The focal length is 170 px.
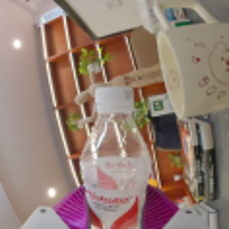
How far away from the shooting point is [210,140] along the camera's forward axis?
336 millimetres

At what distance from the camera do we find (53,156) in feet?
8.133

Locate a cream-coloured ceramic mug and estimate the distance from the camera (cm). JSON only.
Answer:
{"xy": [214, 70], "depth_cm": 10.8}

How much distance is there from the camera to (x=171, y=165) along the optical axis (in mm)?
2571

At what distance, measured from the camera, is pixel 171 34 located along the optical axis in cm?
12.1

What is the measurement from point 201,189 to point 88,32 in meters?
1.201

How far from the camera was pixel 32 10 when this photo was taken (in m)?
2.359

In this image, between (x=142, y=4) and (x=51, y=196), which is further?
(x=51, y=196)

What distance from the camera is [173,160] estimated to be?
2.437 metres

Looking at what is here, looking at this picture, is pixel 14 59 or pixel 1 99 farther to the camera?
pixel 14 59

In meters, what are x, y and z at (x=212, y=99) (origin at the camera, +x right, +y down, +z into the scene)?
(0.079, -0.012, 0.121)

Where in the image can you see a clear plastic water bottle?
(117,171)

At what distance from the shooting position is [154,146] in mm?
2525

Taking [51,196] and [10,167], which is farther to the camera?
[51,196]

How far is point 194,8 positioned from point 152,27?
27.2cm

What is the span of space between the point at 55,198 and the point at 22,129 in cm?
115.1

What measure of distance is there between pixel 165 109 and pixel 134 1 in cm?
80.5

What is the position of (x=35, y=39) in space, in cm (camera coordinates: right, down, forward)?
(-135.9, -129.5, 250.7)

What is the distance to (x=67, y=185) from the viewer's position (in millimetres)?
2623
